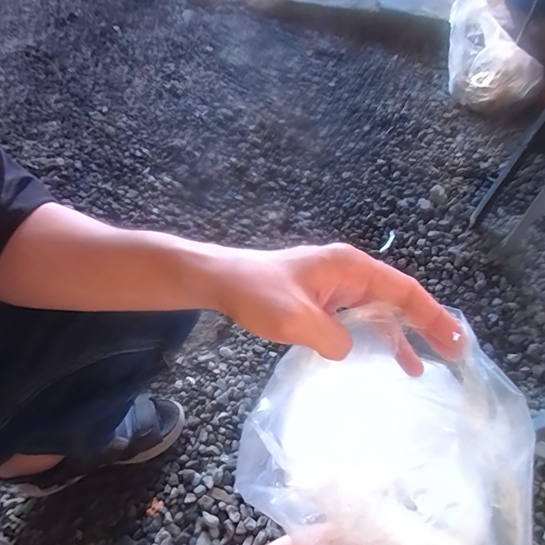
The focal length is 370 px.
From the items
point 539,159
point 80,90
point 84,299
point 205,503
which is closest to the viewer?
point 84,299

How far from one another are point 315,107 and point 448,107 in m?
0.402

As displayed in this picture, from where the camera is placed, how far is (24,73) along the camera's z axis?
1346 millimetres

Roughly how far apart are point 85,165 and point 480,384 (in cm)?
115.2

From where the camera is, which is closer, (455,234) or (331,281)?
(331,281)

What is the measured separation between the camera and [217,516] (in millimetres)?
564

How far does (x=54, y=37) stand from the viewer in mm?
1497

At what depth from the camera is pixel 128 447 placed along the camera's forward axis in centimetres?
59.6

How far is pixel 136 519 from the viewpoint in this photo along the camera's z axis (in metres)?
0.579

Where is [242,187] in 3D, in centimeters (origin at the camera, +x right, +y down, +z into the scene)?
(-7.5, -21.9, 98.7)

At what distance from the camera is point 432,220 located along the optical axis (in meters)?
0.863

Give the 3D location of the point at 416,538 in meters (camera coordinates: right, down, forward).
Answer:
(0.103, 0.190, 0.242)

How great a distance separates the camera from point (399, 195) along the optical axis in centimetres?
92.1

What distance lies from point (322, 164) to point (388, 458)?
0.849 meters

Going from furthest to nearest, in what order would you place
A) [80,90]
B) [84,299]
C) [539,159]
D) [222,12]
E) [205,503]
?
[222,12] > [80,90] > [539,159] > [205,503] > [84,299]

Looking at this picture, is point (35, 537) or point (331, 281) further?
point (35, 537)

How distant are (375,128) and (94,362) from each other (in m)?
1.022

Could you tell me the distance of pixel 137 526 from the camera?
1.878ft

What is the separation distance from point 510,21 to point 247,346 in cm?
128.0

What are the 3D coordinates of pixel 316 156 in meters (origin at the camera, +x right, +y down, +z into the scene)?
(0.125, -0.317, 1.038)

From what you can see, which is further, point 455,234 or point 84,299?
point 455,234

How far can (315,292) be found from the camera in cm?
22.7

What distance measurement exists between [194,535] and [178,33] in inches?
62.01
